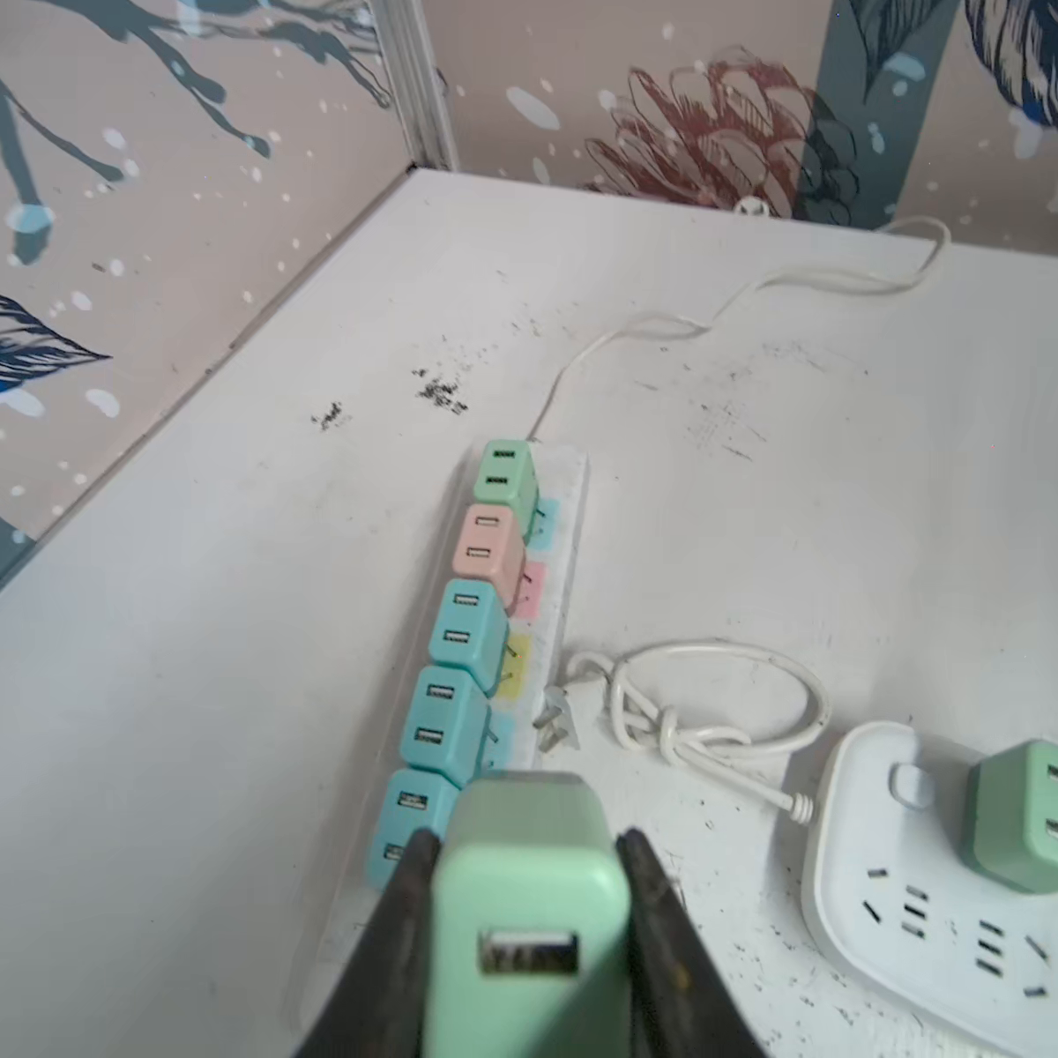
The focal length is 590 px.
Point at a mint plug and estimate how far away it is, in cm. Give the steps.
Location: (531, 902)
Edges: (429, 914), (629, 914)
Size in the image = 629 - 429 = 200 px
Real size ≈ 2.5 cm
Distance from the camera = focal length · real size / size in the image = 590 · 2.5 / 200 = 7.4 cm
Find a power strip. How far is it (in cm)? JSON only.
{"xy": [564, 548], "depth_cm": 34.6}
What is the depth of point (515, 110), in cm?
64.4
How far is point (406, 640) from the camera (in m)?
0.36
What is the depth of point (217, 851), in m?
0.31
